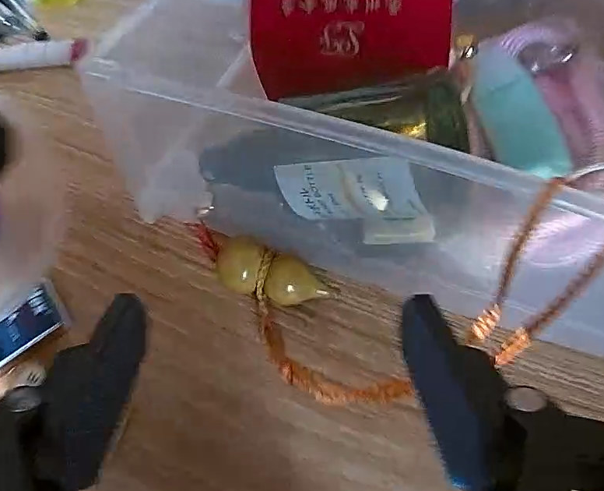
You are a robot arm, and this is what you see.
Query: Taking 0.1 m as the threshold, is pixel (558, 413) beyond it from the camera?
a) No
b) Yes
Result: a
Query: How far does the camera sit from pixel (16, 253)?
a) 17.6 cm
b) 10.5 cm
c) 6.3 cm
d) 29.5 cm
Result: b
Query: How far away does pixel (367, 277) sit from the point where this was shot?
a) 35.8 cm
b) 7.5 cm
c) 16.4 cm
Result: c
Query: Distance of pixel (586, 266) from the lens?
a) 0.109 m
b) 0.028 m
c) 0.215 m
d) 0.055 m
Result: a
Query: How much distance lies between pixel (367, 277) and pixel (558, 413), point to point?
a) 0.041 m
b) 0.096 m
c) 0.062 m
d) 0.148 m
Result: b
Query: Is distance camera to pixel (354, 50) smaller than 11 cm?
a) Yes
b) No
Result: b
